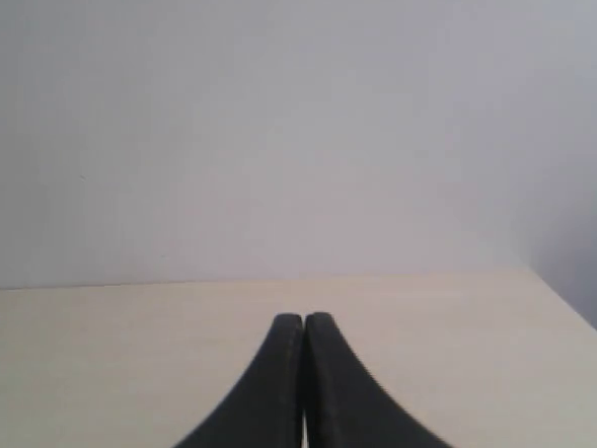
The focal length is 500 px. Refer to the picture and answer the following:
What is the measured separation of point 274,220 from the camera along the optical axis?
0.682 m

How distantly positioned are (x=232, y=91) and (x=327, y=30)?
0.136 meters

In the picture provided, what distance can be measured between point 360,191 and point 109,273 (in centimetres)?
36.3

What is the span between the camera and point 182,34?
583 millimetres

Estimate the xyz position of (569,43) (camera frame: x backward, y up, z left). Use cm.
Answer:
(-58.7, 21.3, -31.8)

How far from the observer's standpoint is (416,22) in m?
0.568

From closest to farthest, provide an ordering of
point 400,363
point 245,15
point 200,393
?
point 200,393
point 400,363
point 245,15

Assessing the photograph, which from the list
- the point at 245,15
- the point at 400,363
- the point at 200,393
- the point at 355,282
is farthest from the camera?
the point at 355,282

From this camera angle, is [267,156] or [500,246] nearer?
[267,156]

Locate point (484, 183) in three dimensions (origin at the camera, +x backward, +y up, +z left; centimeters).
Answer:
(-66.1, 5.3, -24.6)

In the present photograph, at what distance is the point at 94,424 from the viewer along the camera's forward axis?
1.552 feet

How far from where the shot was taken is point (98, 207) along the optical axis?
65.8 centimetres

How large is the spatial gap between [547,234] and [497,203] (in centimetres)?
9.4

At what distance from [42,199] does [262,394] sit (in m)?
0.655

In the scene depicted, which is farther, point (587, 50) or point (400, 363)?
point (587, 50)

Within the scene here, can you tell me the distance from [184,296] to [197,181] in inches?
6.08

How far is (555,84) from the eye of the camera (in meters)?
0.607

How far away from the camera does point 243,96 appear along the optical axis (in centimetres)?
61.5

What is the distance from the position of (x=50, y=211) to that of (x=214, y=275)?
230 millimetres

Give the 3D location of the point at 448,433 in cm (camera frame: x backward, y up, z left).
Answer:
(-45.4, -18.6, -13.4)

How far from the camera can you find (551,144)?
64.0cm

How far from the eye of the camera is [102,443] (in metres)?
0.452

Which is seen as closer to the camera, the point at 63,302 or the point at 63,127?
the point at 63,127
